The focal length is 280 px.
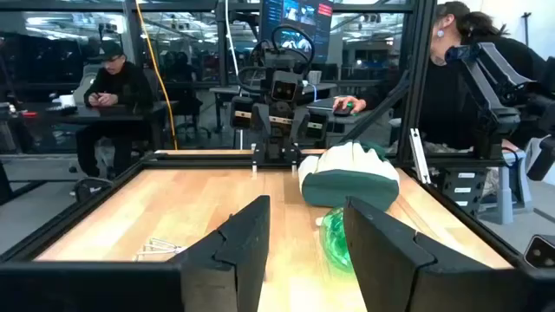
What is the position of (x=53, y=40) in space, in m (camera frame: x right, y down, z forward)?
(-2.599, -1.361, 3.185)

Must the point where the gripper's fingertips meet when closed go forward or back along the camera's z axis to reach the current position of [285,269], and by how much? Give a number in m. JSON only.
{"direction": "forward", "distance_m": 0.292}

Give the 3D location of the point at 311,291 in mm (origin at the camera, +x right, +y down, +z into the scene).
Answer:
(41, 172, 363)

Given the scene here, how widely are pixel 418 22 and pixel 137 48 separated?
10.425 ft

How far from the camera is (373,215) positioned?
8.6 cm

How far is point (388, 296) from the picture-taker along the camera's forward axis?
7.1 cm

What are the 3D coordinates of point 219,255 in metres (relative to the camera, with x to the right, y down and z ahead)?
(-0.013, 0.021, 0.061)

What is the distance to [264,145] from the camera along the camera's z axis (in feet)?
2.59

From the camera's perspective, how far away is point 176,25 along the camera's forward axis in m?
3.07

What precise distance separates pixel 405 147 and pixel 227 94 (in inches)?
37.39

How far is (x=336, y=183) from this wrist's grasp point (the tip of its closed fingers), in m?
0.41

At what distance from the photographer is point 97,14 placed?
3.12 metres

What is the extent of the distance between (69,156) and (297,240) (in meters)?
3.97

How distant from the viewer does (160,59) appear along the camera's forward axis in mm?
3148

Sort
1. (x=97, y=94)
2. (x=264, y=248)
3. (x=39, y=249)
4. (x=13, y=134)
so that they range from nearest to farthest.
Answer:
(x=264, y=248) < (x=39, y=249) < (x=97, y=94) < (x=13, y=134)

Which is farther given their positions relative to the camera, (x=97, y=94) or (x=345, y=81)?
(x=345, y=81)

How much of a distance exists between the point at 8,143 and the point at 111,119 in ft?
9.08

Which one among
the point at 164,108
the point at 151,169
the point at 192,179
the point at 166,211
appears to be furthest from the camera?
the point at 164,108

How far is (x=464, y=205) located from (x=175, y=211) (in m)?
0.80

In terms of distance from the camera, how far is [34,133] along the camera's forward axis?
341.3 cm

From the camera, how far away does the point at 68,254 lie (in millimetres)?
431

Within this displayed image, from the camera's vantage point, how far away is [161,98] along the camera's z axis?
9.267 ft

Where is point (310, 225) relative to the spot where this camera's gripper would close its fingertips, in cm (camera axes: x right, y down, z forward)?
(4.5, 10.3, 40.1)

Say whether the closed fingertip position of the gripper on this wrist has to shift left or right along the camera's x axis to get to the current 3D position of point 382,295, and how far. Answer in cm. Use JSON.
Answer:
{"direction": "right", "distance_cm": 1.7}

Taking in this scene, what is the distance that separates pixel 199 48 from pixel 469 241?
3259 mm

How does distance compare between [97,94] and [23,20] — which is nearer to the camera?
[97,94]

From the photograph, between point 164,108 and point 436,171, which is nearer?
point 436,171
